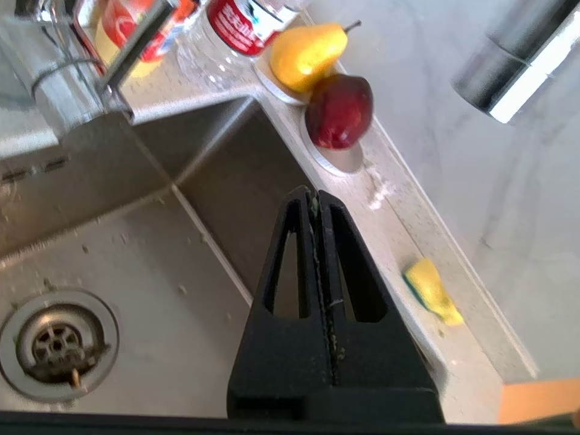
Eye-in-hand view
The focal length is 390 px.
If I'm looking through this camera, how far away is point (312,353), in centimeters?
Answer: Approximately 7.3 cm
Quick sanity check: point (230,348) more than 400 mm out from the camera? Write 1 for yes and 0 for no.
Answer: 1
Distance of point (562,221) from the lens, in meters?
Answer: Approximately 0.438 m
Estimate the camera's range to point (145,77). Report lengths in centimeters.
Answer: Approximately 33.0 cm
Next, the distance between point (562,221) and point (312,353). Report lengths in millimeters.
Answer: Approximately 472 mm
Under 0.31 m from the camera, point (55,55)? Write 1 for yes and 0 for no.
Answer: 1
